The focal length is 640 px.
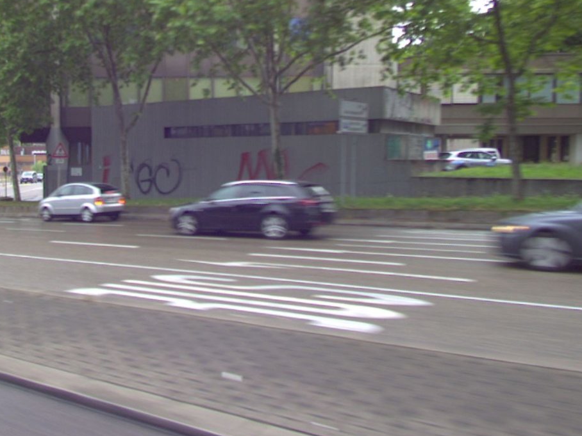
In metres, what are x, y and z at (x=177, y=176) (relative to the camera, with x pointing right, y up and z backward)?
(-6.00, 2.13, -33.45)

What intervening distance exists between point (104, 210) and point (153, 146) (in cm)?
1151

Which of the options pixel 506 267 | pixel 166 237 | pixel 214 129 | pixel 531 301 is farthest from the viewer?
pixel 214 129

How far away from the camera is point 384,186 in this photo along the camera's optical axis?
28.4m

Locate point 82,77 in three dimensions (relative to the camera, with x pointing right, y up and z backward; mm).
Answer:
(-10542, 7003, -31130)

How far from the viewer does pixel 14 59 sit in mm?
24605

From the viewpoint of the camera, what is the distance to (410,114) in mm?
30940

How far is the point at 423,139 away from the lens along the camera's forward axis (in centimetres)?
2994

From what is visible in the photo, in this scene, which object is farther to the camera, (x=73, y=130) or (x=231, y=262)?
(x=73, y=130)

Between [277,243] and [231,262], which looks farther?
[277,243]

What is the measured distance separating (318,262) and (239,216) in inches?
210

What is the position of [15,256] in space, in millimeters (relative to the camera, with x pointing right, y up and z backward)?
(-5568, -796, -12287)

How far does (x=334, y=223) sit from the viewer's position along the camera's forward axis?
15653mm

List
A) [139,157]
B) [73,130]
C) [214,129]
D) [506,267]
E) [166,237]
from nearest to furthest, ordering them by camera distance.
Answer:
[506,267]
[166,237]
[214,129]
[139,157]
[73,130]

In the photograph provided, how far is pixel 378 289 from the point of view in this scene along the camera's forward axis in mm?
8594

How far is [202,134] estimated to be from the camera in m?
32.8

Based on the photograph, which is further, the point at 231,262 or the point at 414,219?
the point at 414,219

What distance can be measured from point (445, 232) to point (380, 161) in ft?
33.1

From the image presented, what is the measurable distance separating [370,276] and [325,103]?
66.0 feet

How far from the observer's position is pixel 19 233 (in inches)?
774

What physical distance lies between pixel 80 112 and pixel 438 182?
22.7m

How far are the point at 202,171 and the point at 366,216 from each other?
17.8m

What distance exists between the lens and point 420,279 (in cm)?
955
